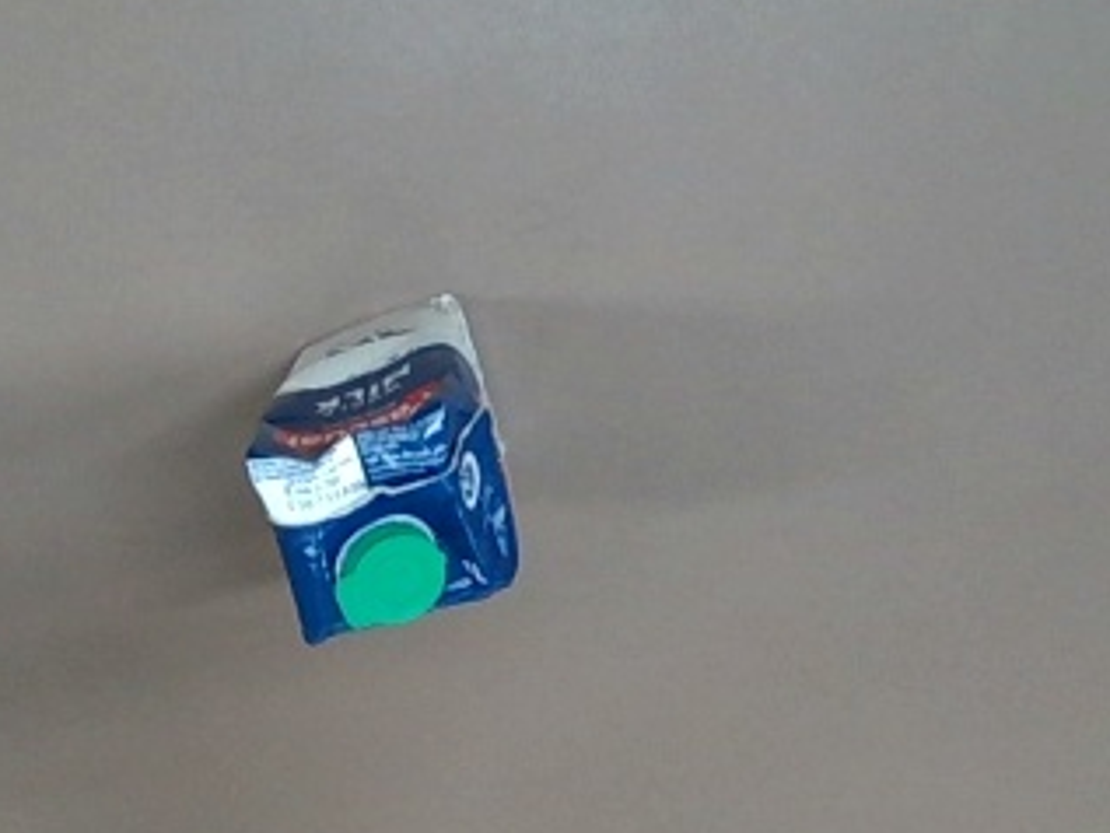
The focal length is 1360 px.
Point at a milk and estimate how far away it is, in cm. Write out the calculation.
Location: (379, 516)
Edge pixels: (265, 507), (500, 436)
Size in the image = sqrt((500 - 265)**2 + (507 - 436)**2) = 245 px
Real size ~ 8.0 cm
Depth = focal length * real size / size in the image = 1360 * 8.0 / 245 = 44.4 cm
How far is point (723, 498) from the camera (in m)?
0.620
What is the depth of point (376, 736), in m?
0.645
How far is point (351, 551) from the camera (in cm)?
40.8
